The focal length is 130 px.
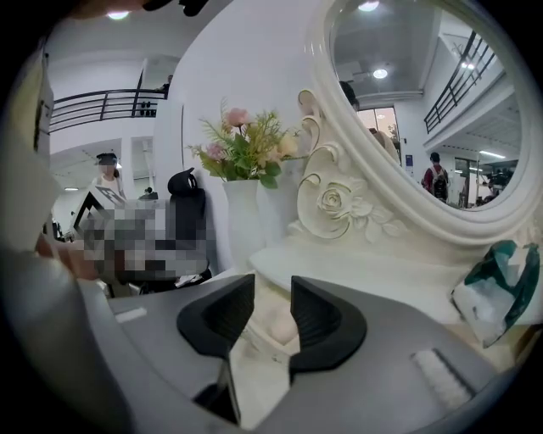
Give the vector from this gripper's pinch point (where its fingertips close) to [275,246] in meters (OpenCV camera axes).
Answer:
(0.011, 0.018, 0.171)

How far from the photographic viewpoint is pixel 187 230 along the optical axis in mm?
700

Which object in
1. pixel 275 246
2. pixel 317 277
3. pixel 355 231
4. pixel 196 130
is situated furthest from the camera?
pixel 196 130

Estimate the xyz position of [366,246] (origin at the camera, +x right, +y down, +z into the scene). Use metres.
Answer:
(0.170, 0.059, 0.199)

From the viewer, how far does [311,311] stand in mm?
75

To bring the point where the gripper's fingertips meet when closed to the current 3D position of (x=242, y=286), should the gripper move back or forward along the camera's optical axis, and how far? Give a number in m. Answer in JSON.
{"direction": "back", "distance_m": 0.024}

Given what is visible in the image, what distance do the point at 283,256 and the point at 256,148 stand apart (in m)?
0.198

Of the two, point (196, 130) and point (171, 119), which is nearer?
point (196, 130)

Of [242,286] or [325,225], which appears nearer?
[242,286]

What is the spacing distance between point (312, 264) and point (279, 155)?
0.639 feet

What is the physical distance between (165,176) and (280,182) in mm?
1123

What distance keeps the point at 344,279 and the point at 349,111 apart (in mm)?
263

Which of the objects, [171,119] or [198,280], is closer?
[198,280]

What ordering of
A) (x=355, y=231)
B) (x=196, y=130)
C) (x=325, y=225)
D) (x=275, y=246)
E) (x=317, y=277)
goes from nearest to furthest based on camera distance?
(x=317, y=277), (x=355, y=231), (x=325, y=225), (x=275, y=246), (x=196, y=130)

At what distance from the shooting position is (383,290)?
120 millimetres

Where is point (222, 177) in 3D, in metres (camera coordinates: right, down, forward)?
(-0.113, -0.081, 0.268)

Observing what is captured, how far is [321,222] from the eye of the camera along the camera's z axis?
0.249 metres

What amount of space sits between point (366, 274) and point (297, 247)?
0.465ft

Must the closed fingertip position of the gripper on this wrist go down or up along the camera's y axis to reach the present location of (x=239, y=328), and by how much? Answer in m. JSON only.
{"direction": "down", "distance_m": 0.030}

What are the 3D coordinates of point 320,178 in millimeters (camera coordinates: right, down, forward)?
(92, -70, 237)

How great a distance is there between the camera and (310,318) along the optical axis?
2.95 inches

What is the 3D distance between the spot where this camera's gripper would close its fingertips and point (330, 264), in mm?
141

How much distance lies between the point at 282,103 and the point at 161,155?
116.6cm

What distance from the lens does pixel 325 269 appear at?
7.33 inches

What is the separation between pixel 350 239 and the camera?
218mm

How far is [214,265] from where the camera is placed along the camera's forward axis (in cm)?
88.1

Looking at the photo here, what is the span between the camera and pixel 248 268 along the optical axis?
266mm
